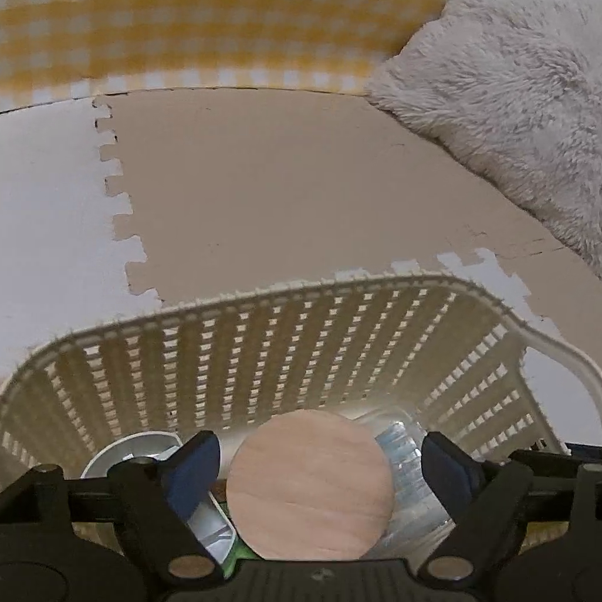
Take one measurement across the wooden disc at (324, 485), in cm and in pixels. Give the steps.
Actual span ≈ 6.5 cm
Opposite edges: (226, 485), (392, 485)
Apparent span = 392 - 226 = 166 px
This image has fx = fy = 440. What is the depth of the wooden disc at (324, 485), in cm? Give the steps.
Depth = focal length · actual span / apparent span = 440 · 6.5 / 166 = 17.2 cm
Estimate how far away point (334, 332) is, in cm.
16.7
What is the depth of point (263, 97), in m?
0.41
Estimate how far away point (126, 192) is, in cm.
27.6
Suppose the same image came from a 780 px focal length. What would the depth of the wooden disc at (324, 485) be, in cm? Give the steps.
Depth = focal length · actual span / apparent span = 780 · 6.5 / 166 = 30.5 cm
